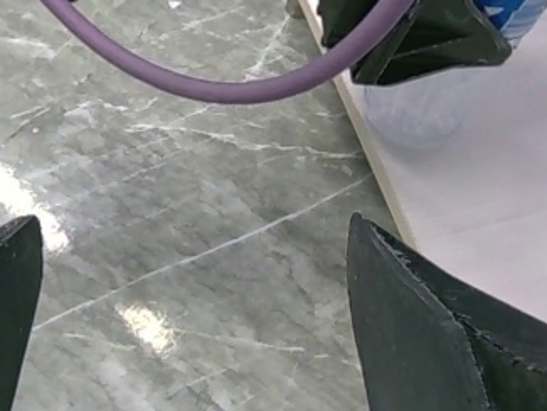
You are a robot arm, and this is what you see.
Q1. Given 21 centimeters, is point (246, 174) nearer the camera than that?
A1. no

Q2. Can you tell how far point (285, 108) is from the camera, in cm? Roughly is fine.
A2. around 50 centimeters

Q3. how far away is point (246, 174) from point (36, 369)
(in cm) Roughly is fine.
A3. around 19 centimeters

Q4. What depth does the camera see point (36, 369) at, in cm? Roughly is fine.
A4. around 41 centimeters

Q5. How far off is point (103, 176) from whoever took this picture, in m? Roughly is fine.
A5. around 0.47 meters

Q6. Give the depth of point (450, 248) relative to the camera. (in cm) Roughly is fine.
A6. around 40 centimeters

